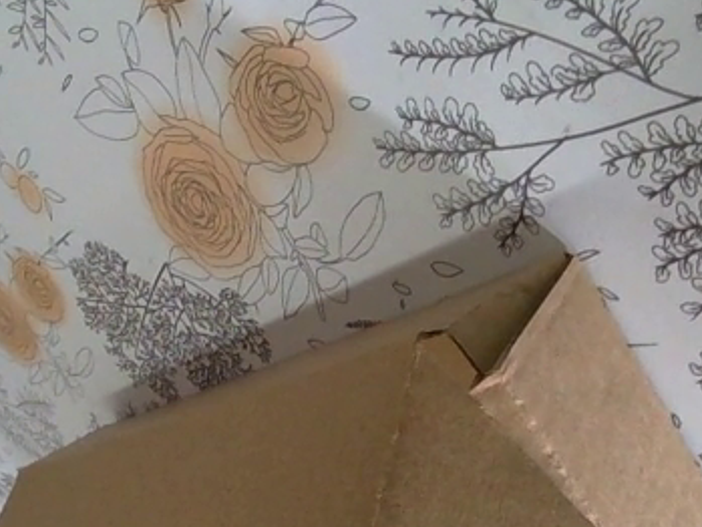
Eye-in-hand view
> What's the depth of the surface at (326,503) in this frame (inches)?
5 inches.
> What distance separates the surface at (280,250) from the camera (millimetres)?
187 millimetres.
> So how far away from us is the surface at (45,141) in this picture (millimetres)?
224 millimetres.
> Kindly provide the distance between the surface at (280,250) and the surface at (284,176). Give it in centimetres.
2 centimetres.
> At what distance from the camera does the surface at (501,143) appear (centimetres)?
14 centimetres.
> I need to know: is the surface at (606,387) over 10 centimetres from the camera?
Yes.
